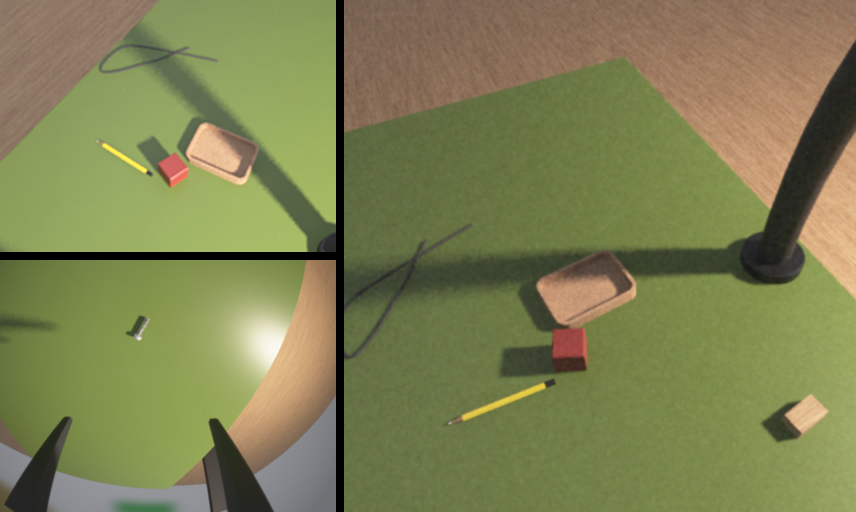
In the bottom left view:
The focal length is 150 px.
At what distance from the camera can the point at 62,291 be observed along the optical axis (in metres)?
0.119

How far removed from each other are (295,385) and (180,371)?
2141 mm

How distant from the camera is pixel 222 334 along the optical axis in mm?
176

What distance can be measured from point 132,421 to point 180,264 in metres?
0.258

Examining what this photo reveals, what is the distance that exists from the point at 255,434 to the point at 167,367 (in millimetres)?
2516

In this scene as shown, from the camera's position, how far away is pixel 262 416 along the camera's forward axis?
5.841ft

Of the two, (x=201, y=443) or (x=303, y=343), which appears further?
(x=303, y=343)

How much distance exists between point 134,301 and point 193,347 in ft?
0.301

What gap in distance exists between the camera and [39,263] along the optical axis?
85mm

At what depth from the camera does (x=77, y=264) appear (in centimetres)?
10.3

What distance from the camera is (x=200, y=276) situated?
131mm

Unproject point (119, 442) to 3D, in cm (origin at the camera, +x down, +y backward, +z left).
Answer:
(13.3, -31.2, 11.2)

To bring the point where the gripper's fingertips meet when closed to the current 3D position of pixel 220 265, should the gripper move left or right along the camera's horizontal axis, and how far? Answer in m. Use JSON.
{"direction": "right", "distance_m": 0.084}

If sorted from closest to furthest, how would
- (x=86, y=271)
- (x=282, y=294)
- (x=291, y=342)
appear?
(x=86, y=271) → (x=282, y=294) → (x=291, y=342)

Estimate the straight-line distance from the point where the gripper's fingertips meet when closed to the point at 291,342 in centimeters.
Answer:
172.4

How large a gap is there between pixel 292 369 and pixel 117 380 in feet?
6.316

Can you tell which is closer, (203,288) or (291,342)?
(203,288)

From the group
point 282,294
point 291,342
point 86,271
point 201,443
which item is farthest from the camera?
point 291,342

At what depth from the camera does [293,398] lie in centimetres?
163.6

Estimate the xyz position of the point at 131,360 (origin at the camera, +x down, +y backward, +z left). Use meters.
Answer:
(-0.034, -0.190, 0.048)

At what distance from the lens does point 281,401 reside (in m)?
1.647

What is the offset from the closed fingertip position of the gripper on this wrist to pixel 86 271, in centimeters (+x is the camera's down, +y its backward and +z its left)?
(-15.3, -2.0, 6.8)

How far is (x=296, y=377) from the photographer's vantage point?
1407mm

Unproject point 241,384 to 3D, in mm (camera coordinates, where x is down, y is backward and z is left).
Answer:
(-2, -230, -124)

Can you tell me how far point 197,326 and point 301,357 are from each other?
188.9 centimetres

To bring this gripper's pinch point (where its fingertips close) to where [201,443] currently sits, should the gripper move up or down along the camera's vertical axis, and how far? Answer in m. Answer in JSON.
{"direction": "down", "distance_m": 0.115}
